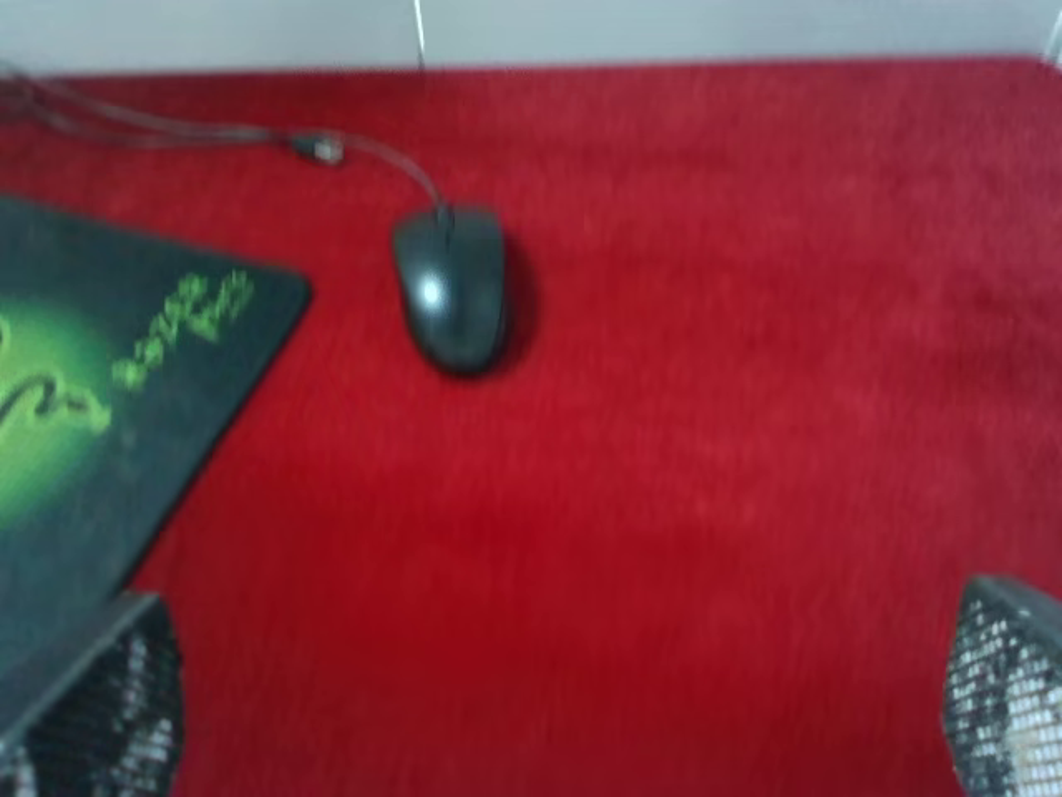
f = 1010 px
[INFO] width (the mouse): 50 mm
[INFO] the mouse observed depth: 499 mm
